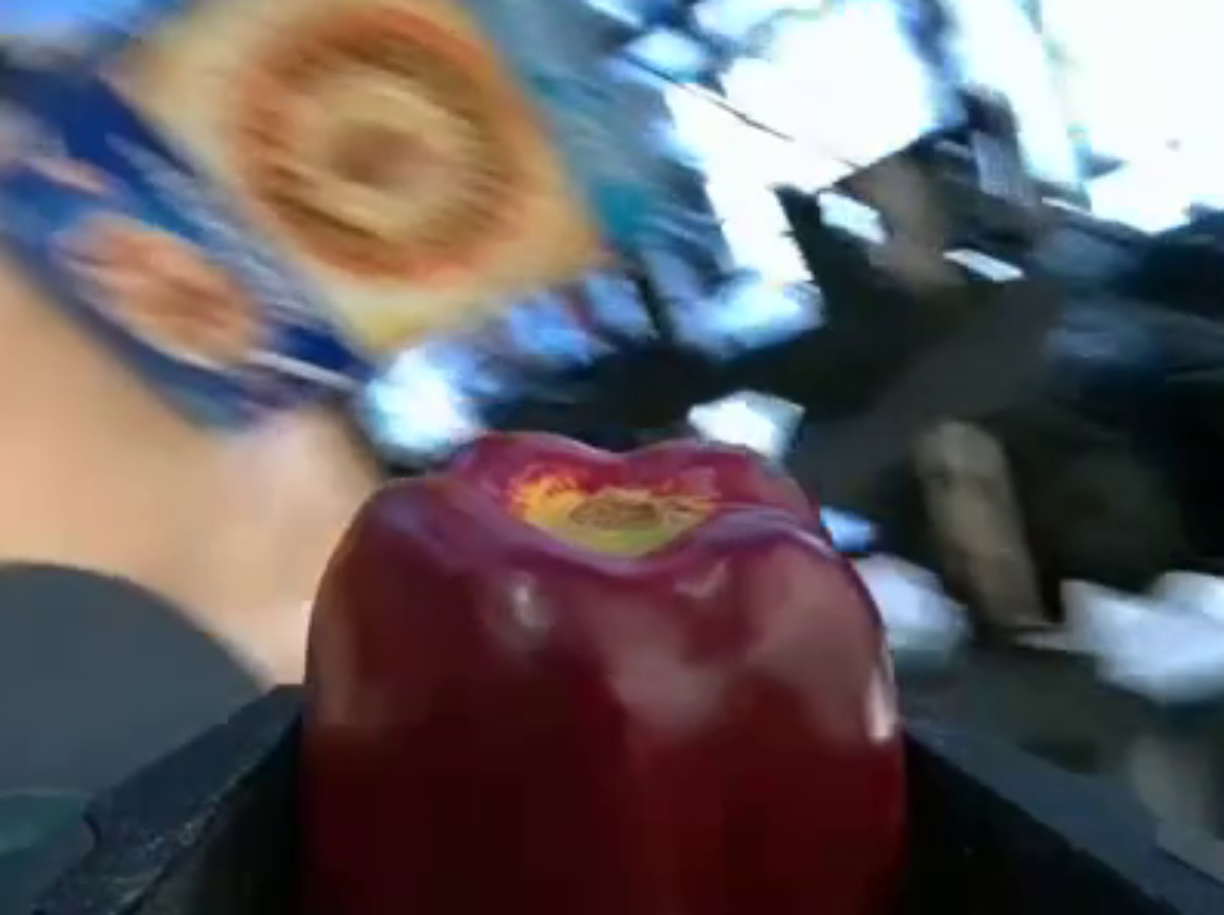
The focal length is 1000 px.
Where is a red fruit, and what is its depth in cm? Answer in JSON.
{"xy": [605, 768], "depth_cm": 7.6}
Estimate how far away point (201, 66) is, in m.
0.47
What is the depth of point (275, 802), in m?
0.09
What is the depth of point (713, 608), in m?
0.08
